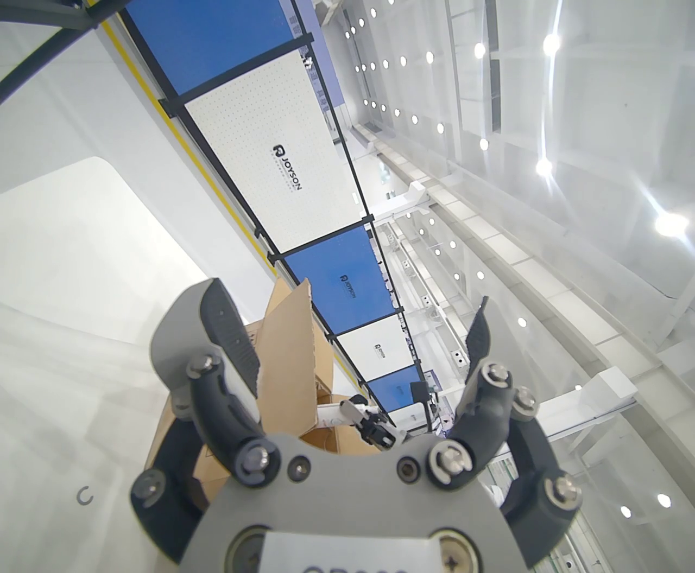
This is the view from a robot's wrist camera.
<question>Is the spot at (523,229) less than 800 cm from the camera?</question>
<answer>yes</answer>
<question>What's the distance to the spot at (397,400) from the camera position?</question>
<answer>5.026 m</answer>
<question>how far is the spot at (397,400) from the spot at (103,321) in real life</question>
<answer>5.299 m</answer>
